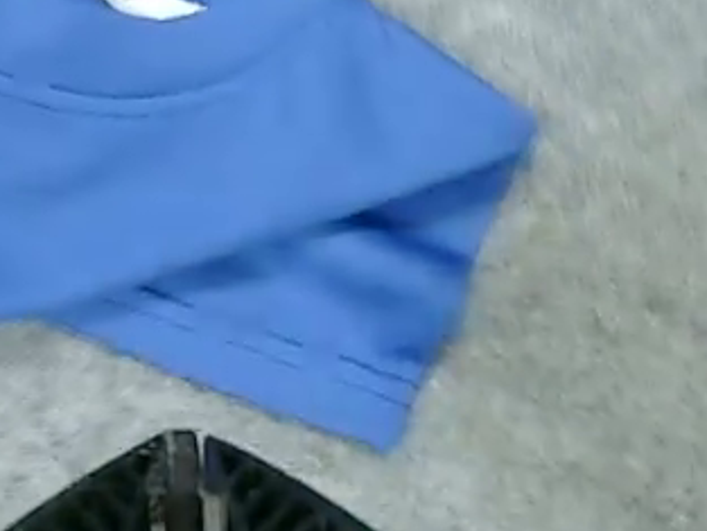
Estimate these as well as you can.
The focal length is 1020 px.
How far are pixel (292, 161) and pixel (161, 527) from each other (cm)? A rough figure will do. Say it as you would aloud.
Fourteen centimetres
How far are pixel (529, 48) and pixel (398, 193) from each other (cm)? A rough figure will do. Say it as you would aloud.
Five centimetres
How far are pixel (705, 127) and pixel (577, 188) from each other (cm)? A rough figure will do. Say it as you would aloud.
Three centimetres
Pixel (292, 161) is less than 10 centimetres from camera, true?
No
